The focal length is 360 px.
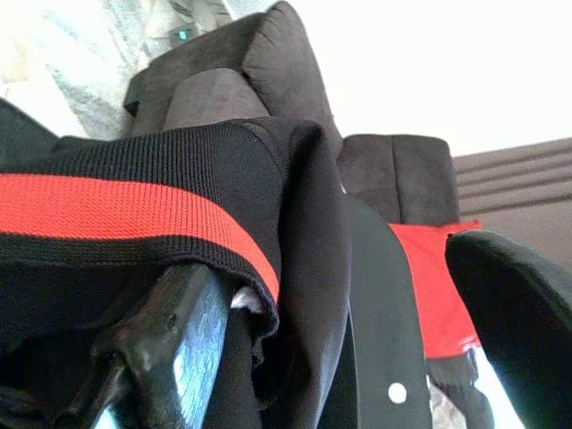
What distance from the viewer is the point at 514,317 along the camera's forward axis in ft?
0.250

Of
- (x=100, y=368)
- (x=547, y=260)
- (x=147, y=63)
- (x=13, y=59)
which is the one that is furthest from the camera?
(x=147, y=63)

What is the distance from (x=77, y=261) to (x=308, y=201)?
3.49 inches

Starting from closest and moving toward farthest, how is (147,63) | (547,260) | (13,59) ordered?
1. (547,260)
2. (13,59)
3. (147,63)

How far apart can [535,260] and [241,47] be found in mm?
925

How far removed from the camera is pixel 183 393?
0.202 ft

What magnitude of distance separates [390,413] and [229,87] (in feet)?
2.361

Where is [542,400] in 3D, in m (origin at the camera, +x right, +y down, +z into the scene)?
(0.049, 0.036, 0.068)

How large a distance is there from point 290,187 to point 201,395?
0.304ft

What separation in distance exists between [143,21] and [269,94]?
1.961ft

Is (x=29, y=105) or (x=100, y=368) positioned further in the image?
(x=29, y=105)

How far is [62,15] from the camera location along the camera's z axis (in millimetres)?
880

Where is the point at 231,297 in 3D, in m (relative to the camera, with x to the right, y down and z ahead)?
(-0.014, 0.022, 0.090)

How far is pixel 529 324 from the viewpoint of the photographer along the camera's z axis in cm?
7.2

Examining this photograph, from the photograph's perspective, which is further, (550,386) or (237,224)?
(237,224)

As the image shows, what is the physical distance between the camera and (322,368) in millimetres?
121

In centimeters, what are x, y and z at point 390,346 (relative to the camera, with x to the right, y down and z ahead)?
(13.3, 17.2, 45.7)

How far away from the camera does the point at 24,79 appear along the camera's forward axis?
767 millimetres

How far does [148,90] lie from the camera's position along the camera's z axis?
0.961 m

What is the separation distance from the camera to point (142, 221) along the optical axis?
3.05 inches

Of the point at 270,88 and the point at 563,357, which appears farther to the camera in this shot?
the point at 270,88

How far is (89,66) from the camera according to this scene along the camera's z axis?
930 millimetres
